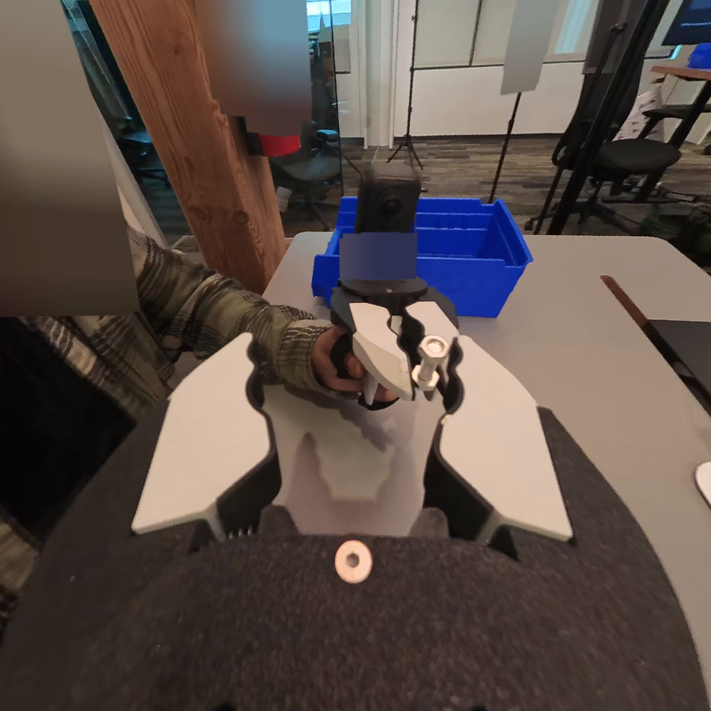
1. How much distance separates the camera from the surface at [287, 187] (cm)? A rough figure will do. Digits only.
224
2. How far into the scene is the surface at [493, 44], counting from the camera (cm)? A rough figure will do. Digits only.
360
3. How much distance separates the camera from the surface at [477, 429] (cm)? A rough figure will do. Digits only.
8
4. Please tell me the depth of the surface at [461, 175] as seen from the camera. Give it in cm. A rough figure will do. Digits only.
323
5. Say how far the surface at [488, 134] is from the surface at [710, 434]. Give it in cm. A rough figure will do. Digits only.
524
